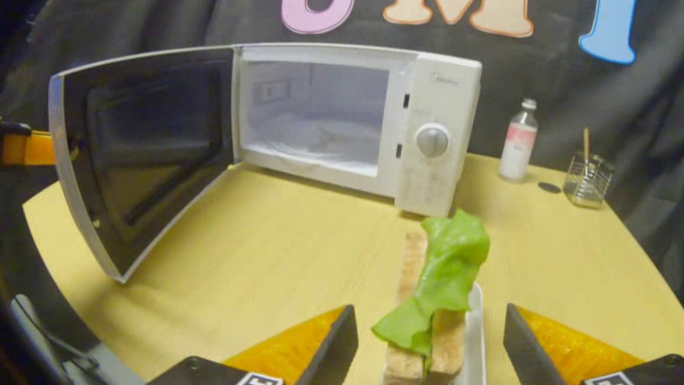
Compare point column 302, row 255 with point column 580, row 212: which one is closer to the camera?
point column 302, row 255
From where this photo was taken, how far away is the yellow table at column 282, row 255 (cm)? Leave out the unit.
36.1
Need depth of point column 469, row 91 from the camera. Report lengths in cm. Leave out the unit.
31.8
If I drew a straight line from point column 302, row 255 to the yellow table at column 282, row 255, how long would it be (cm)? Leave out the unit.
2.5
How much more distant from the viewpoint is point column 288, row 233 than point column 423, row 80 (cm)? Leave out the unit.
6.6
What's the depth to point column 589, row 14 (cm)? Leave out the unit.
39.6
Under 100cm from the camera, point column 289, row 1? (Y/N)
Y
